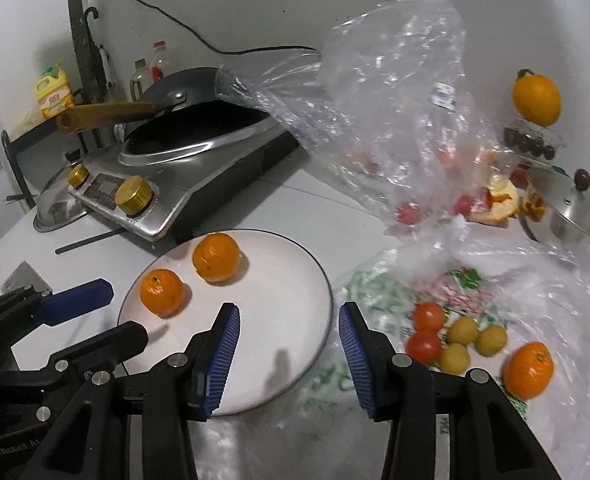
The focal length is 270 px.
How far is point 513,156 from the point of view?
0.314m

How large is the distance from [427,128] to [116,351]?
0.326m

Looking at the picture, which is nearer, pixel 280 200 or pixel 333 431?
pixel 333 431

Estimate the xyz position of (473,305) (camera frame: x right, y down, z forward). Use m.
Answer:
(0.151, 0.055, 0.186)

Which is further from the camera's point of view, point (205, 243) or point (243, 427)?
point (205, 243)

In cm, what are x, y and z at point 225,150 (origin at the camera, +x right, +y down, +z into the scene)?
(-8.2, -10.5, 29.9)

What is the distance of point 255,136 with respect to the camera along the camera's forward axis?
1.079 ft

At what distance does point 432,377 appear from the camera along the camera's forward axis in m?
0.066

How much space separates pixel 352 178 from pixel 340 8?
0.402m

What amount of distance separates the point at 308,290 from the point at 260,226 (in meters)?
0.130

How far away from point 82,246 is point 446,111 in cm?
52.4

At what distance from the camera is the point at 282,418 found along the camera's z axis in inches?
6.00

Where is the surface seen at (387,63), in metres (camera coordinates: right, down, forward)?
(0.093, -0.176, 0.216)

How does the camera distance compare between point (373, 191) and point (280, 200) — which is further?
point (280, 200)

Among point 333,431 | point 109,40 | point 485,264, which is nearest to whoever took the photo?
point 333,431

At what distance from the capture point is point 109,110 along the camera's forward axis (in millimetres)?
223

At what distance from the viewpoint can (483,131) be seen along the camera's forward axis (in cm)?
24.8

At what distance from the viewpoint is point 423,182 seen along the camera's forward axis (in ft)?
0.850

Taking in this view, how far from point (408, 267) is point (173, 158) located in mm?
289

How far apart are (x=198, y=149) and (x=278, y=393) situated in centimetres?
28.0

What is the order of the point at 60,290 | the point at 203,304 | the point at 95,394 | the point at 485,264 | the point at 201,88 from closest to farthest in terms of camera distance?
the point at 95,394 → the point at 485,264 → the point at 203,304 → the point at 60,290 → the point at 201,88

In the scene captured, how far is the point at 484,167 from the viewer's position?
0.834 ft

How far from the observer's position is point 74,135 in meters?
0.799
